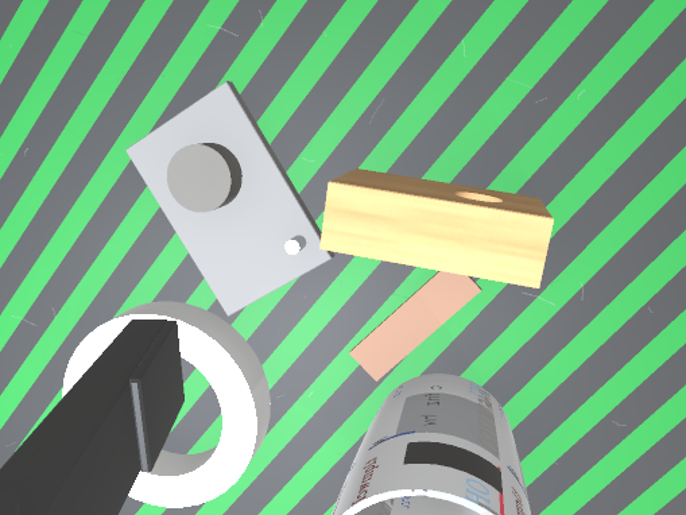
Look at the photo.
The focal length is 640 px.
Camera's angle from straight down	17 degrees
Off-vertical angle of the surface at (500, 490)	1 degree
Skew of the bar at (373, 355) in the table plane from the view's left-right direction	45 degrees
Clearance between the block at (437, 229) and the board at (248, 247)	15 mm
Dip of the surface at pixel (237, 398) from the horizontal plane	0 degrees
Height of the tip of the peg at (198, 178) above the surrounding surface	16 mm
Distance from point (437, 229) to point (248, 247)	118 mm
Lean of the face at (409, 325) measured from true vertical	90 degrees
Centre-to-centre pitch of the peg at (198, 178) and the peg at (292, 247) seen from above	58 mm
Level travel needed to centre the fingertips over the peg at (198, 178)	130 mm
